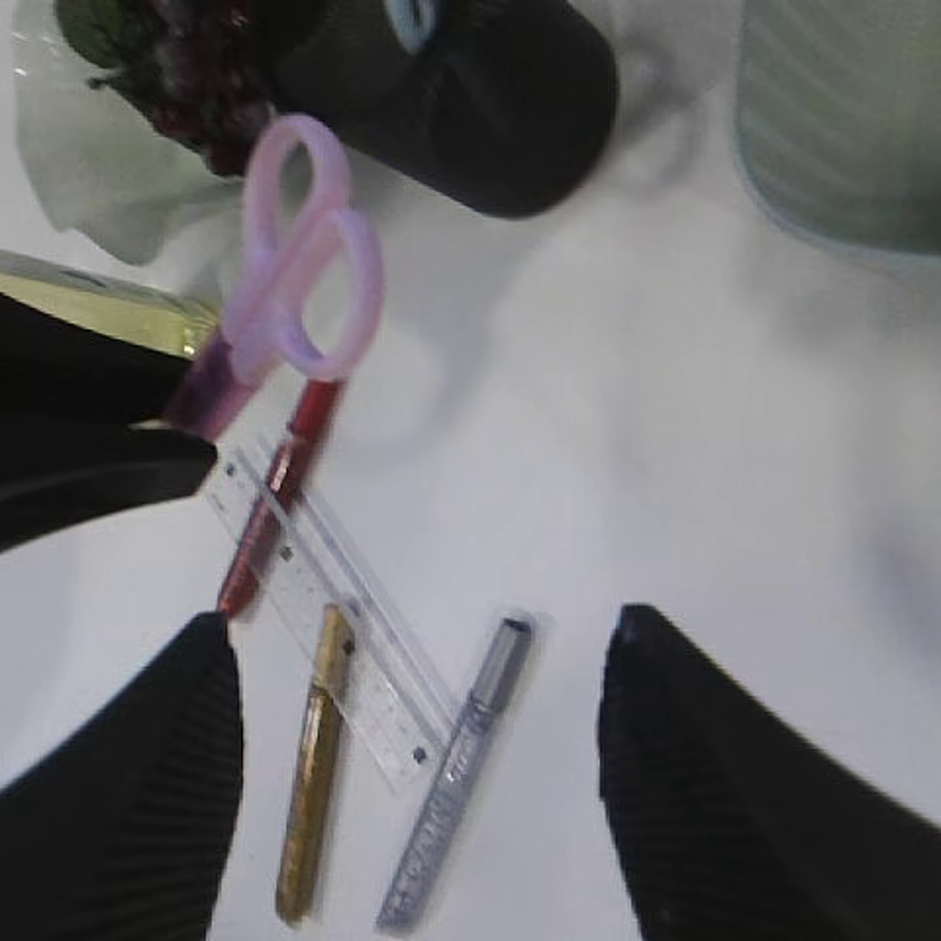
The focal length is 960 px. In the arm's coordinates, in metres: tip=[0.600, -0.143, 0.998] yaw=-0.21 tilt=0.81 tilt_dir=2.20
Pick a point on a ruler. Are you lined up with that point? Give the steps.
Ruler: at (351, 628)
Where the gripper would land if lowered straight down: (832, 562)
Offset right in the picture ≈ -0.191 m
Offset up in the picture ≈ -0.034 m
Picture right, in the arm's axes = (cos(yaw), sin(yaw)) = (cos(-0.21), sin(-0.21)) = (0.978, -0.208)
Picture up, in the arm's axes = (-sin(yaw), cos(yaw)) = (0.208, 0.978)
Move = offset right · picture right + offset up · picture up = -0.191 · (0.978, -0.208) + (-0.034) · (0.208, 0.978) = (-0.194, 0.006) m
New position = tip + move = (0.600, -0.143) + (-0.194, 0.006) = (0.406, -0.137) m
Length of the move = √((-0.194)² + 0.006²) = 0.194 m
Lined up (within 0.02 m)? 0.194 ≥ 0.02, so no
